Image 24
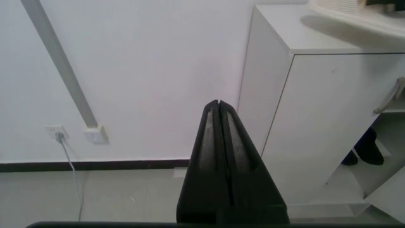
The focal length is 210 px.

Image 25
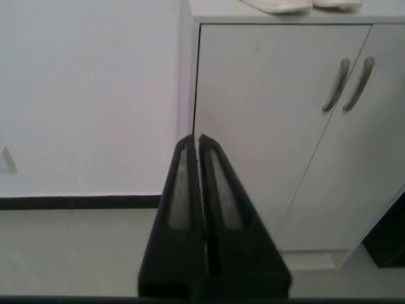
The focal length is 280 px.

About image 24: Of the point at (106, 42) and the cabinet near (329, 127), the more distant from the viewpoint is the point at (106, 42).
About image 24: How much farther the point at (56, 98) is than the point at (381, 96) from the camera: 26.4 cm.
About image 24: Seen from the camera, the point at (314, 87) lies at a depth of 35.5 cm.
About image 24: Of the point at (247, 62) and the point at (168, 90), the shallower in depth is the point at (247, 62).
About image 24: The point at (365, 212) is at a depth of 81.8 cm.
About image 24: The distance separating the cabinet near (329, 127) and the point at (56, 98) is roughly 76.3 cm.
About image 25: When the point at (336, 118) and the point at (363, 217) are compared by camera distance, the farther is the point at (363, 217).
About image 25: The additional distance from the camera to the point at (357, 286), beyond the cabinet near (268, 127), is 38.2 cm.
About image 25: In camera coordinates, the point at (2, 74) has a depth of 58.6 cm.
